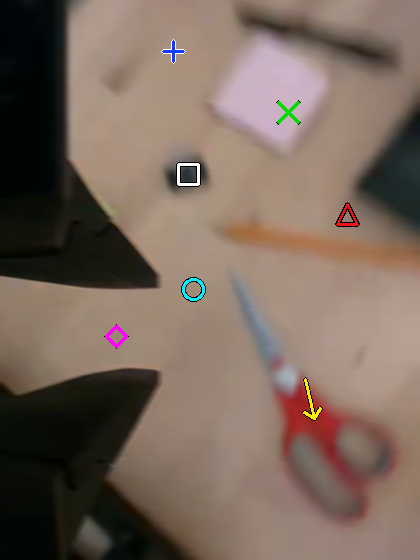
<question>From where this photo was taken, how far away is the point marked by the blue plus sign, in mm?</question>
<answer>336 millimetres</answer>
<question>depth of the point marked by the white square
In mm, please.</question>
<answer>312 millimetres</answer>
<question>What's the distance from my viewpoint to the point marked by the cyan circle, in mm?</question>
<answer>304 millimetres</answer>
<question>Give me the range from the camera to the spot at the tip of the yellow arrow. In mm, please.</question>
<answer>275 millimetres</answer>
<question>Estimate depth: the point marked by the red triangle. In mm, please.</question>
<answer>303 millimetres</answer>
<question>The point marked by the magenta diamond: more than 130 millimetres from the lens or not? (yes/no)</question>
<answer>yes</answer>
